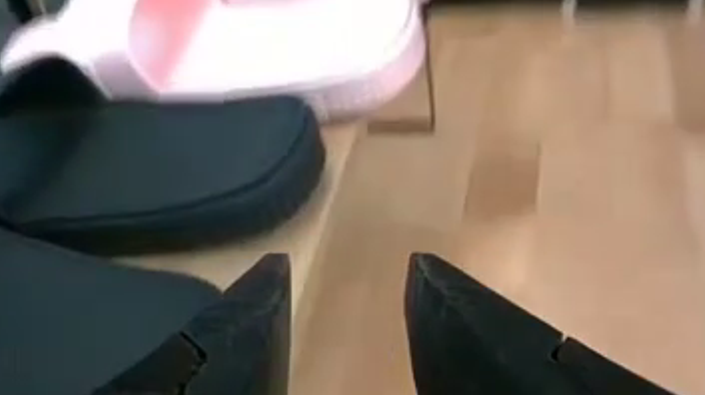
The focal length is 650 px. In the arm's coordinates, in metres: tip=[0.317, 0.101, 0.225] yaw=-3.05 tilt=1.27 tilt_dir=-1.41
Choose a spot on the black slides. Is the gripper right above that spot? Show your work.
Black slides: at (138, 174)
Spot straight below the gripper: below the picture
Error right in the picture ≈ -0.088 m
Error up in the picture ≈ 0.131 m
Picture right, in the arm's axes = (cos(yaw), sin(yaw)) = (cos(-3.05), sin(-3.05)) = (-0.996, -0.091)
Picture up, in the arm's axes = (-sin(yaw), cos(yaw)) = (0.091, -0.996)
Move = error right × picture right + error up × picture up = -0.088 × (-0.996, -0.091) + 0.131 × (0.091, -0.996) = (0.100, -0.122) m
Goal = tip + move = (0.317, 0.101) + (0.100, -0.122) = (0.417, -0.021) m
Length of the move = √(0.100² + (-0.122)²) = 0.158 m
Lined up (within 0.02 m)? 0.158 ≥ 0.02, so no
